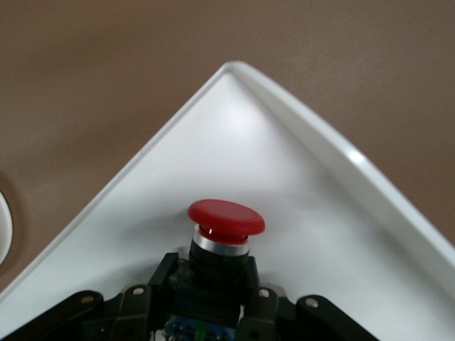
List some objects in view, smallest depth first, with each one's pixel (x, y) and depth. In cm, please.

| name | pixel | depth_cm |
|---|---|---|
| white tray | [338, 230] | 13.5 |
| white round object | [6, 219] | 33.7 |

